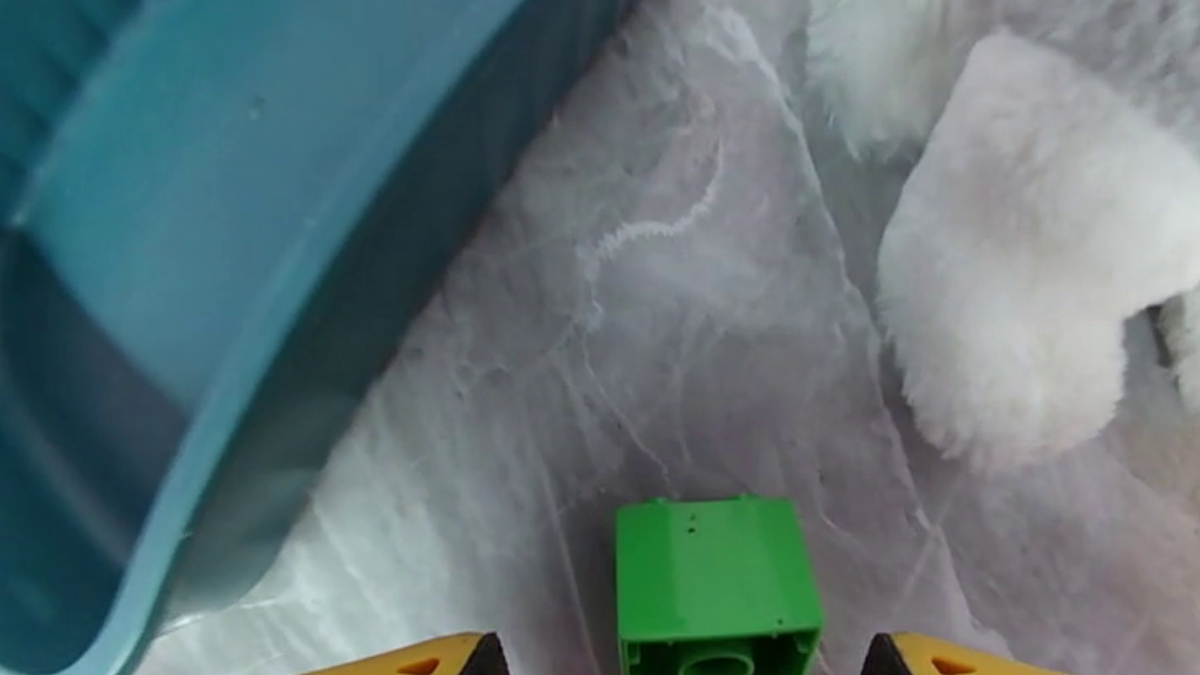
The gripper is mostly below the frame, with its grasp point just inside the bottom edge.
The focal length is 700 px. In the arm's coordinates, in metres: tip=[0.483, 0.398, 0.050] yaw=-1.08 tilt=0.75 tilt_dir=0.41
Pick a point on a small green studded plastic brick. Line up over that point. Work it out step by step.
Small green studded plastic brick: at (719, 612)
Where the gripper would land: (686, 653)
Error right in the picture ~ 0.005 m
Error up in the picture ~ 0.007 m
Picture right, in the arm's axes = (cos(yaw), sin(yaw)) = (cos(-1.08), sin(-1.08)) = (0.471, -0.882)
Picture up, in the arm's axes = (-sin(yaw), cos(yaw)) = (0.882, 0.471)
Move = error right * picture right + error up * picture up = 0.005 * (0.471, -0.882) + 0.007 * (0.882, 0.471) = (0.009, -0.001) m
Target = tip + move = (0.483, 0.398) + (0.009, -0.001) = (0.492, 0.397) m
Distance to move = sqrt(0.009**2 + (-0.001)**2) = 0.009 m
Already lined up (within 0.02 m)? 0.009 < 0.02, so yes
